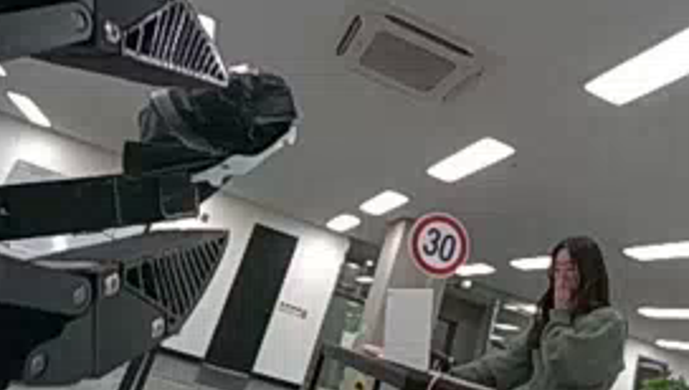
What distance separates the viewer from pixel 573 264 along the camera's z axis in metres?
2.118

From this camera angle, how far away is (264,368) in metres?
7.325

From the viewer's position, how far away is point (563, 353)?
6.386ft

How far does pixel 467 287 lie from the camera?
798.2 centimetres

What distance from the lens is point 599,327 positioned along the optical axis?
194.1cm
